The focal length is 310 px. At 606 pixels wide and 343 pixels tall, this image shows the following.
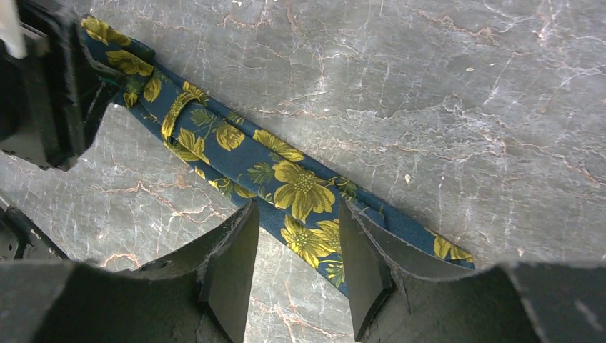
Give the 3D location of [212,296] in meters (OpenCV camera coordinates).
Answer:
(-0.020, 0.028, 0.069)

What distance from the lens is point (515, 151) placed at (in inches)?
6.84

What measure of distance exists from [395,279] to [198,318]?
0.041 meters

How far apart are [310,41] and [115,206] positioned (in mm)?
229

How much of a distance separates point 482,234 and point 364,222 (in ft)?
0.353

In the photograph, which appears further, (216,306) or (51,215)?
(51,215)

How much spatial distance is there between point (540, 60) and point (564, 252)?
10.6cm

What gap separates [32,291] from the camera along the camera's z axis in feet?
0.105

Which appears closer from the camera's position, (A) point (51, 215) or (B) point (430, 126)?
(B) point (430, 126)

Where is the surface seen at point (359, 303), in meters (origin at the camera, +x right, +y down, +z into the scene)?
(0.018, 0.041, 0.096)

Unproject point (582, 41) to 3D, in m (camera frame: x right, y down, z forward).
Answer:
(0.151, -0.070, 0.164)

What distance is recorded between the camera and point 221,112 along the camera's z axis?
238 millimetres

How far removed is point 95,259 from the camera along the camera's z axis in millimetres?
294

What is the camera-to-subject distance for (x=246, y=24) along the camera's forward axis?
24.0 cm

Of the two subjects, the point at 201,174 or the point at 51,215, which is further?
the point at 51,215

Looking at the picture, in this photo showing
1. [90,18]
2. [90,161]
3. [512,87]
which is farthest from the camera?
[90,161]

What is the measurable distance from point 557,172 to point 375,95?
0.110m

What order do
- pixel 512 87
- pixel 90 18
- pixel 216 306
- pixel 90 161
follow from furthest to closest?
pixel 90 161, pixel 90 18, pixel 512 87, pixel 216 306

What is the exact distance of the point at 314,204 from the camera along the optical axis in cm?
20.3

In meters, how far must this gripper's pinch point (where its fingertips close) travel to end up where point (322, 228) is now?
0.057

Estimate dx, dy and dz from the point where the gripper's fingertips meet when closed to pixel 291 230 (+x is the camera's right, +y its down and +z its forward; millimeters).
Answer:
(-5, 23, 63)

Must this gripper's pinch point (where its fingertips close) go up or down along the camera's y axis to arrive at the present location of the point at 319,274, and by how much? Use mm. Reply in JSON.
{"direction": "down", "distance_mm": 53}

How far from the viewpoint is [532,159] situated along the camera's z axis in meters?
0.171

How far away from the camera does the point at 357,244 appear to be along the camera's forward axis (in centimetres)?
9.7

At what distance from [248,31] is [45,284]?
0.788ft

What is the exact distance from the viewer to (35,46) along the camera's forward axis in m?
0.132

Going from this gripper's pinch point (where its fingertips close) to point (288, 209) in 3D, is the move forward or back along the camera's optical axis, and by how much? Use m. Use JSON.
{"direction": "forward", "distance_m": 0.057}
